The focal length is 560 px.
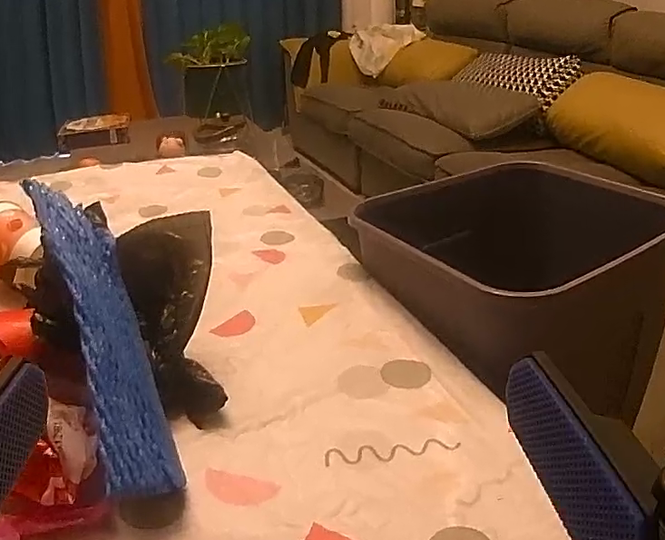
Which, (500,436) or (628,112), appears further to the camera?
(628,112)

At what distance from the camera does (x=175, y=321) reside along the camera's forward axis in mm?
314

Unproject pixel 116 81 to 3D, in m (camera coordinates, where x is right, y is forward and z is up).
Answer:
(-1.291, 3.065, 1.125)

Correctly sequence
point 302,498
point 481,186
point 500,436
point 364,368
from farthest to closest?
point 481,186 → point 364,368 → point 500,436 → point 302,498

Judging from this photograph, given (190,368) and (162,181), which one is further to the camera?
(162,181)

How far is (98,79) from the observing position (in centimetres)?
302.4

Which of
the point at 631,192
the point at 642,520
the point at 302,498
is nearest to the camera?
the point at 642,520

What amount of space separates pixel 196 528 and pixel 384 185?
6.432ft

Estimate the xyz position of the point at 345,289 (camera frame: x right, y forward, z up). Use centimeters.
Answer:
(1.0, 45.5, -1.5)

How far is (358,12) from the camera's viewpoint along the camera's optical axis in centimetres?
324.8

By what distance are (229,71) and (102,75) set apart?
2.013 m

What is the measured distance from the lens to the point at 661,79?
5.463 feet

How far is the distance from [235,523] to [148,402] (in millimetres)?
72

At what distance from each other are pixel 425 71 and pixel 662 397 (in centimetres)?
210.4

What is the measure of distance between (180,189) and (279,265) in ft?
0.772

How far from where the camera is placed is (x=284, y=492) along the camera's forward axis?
0.268 metres

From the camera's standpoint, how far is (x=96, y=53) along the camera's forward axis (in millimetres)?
2955

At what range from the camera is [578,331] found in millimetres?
345

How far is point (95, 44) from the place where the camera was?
2.936 meters

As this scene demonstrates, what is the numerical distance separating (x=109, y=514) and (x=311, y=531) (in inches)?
3.89

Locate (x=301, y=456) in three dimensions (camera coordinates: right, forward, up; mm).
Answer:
(-15, 292, -101)

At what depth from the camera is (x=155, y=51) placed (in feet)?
10.169

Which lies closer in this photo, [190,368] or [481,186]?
[190,368]
